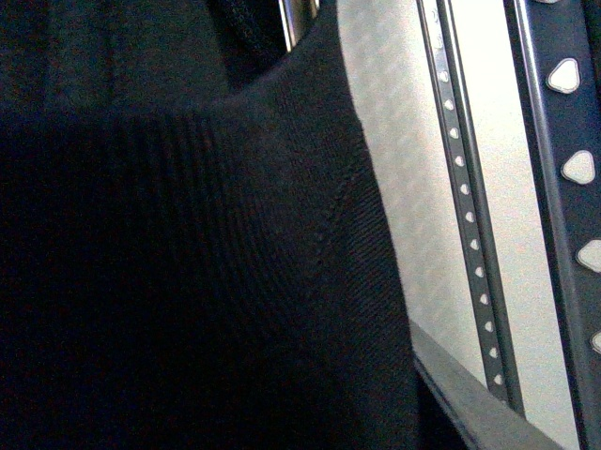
Find the distance between the rail seen at (563,187) and the camera. Answer in cm. Roughly is fine. Just the number.
Answer: 21
The spot at (64,150) and the spot at (576,337): which of them is farther from the lens?
Answer: spot at (576,337)
nearer the camera? the spot at (80,143) or the spot at (551,249)
Answer: spot at (80,143)
Tell me the distance from the viewpoint to the spot at (573,323). Answer in cm. Roughly is fine. Just the number.
Answer: 23
Please determine how far apart the rail seen at (563,187) and the spot at (576,337) are. Answer in cm. Roughly is fine. Just the number.
Answer: 9
So how far away from us is the spot at (156,159) in this picture? Answer in cm. Roughly is fine. Just the number.
Answer: 8
For the log: distance between the spot at (80,143) and the spot at (573,323)? Answer in cm. Roughly is fine. Just the number.
Answer: 27
